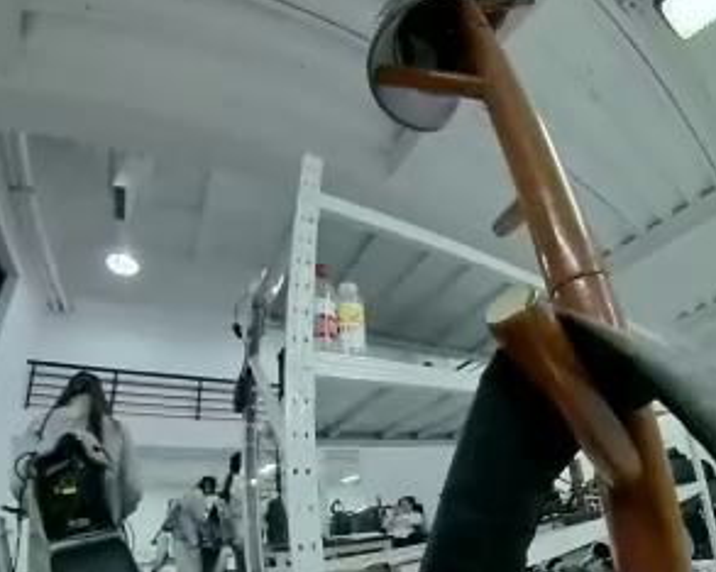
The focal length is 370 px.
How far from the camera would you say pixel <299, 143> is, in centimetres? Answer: 194.7cm
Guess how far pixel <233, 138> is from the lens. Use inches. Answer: 74.7in
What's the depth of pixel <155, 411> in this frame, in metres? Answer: 5.538m
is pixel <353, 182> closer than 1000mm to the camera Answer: No
